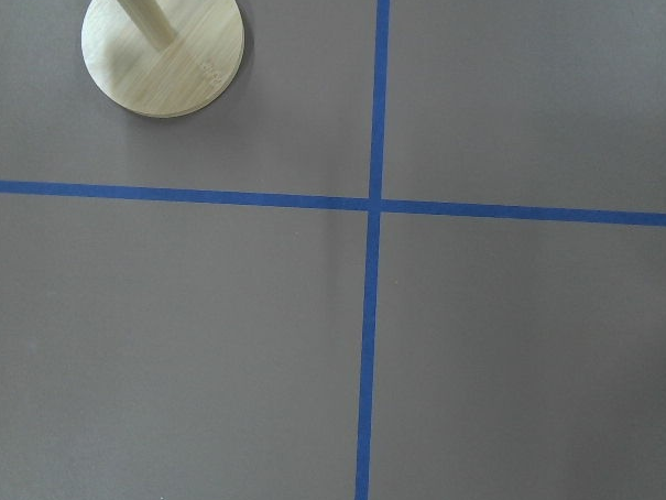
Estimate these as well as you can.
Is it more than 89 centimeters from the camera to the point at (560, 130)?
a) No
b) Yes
a)
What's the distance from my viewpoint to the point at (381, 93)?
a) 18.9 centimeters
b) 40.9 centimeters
b)
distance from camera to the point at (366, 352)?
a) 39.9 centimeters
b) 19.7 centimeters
a)
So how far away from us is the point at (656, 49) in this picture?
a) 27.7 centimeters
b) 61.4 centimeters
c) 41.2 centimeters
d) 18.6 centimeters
c)
